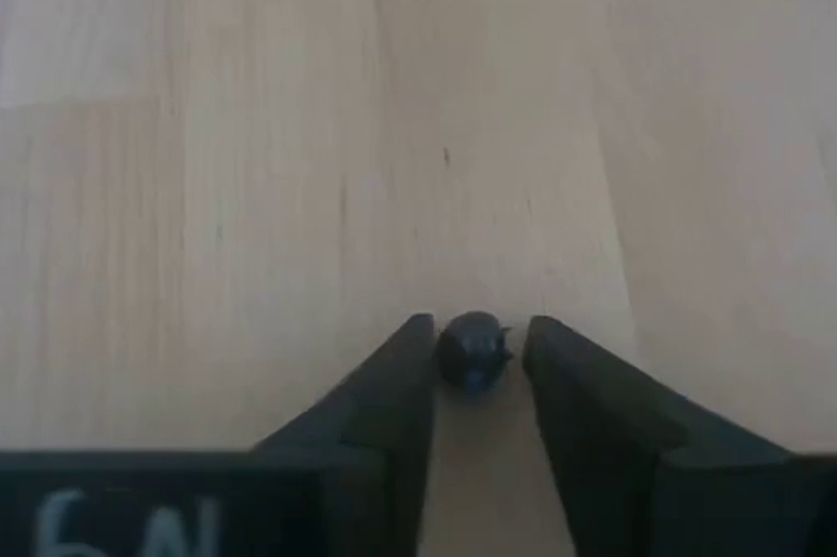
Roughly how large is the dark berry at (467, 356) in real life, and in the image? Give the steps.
Actual size ≈ 1.6 cm
Edges: (445, 382), (499, 322)
Size in pixels = √((499 − 445)² + (382 − 322)²) = 81 px
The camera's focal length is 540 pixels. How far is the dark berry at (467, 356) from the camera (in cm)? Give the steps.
Depth = focal length × actual size / size in pixels = 540 × 1.6 / 81 = 10.7 cm
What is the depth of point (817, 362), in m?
0.106
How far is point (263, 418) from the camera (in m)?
0.106
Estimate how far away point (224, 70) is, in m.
0.124
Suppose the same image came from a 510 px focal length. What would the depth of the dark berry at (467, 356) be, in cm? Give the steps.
Depth = focal length × actual size / size in pixels = 510 × 1.6 / 81 = 10.1 cm
